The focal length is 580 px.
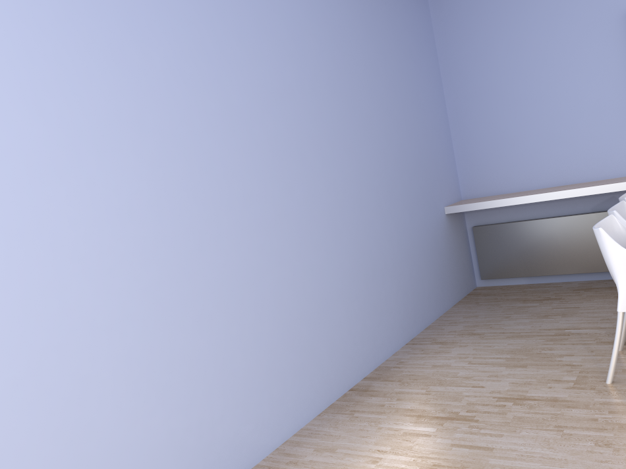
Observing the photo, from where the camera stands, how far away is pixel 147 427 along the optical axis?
7.64ft

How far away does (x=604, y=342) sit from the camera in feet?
11.5

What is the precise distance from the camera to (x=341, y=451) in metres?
2.78

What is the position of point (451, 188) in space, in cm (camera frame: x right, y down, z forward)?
(125, -41, 526)

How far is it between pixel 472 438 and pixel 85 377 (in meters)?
1.68

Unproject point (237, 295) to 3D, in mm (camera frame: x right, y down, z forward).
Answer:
(-365, 295, 2832)

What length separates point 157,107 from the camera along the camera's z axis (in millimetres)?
2544

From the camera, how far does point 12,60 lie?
2032 millimetres

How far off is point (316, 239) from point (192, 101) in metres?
1.13

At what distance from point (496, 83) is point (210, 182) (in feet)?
10.9

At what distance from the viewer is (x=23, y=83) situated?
2058 mm

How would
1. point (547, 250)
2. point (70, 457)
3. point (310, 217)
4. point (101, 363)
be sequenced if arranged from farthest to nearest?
point (547, 250) > point (310, 217) > point (101, 363) > point (70, 457)

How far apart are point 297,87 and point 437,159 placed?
2.04 metres

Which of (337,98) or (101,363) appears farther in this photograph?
(337,98)

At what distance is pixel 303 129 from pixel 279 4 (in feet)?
2.38

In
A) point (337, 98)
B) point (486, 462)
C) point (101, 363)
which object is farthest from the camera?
point (337, 98)

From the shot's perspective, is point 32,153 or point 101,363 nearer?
point 32,153

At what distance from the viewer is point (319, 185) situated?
11.6 ft

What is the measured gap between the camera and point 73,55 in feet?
7.33

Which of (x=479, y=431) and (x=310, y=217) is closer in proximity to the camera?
(x=479, y=431)

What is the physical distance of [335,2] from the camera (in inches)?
154

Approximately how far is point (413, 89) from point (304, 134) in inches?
68.4

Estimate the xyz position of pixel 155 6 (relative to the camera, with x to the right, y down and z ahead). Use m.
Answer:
(-0.70, -1.01, 2.60)
